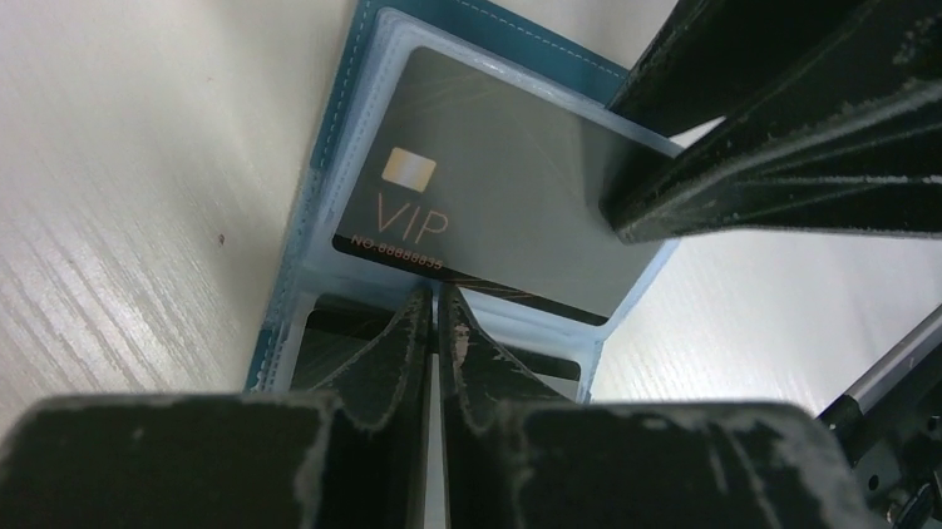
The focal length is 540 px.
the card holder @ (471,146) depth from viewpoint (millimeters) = 131
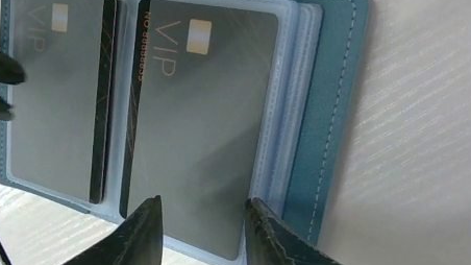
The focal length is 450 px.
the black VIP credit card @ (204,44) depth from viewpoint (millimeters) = 154
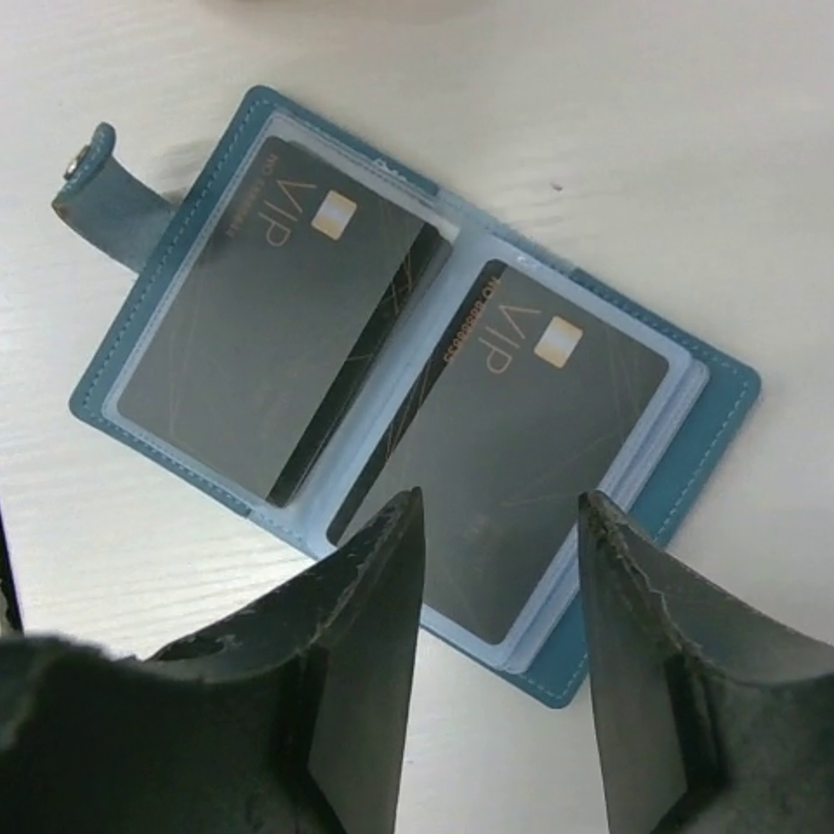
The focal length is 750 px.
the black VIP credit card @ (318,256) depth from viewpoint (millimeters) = 199
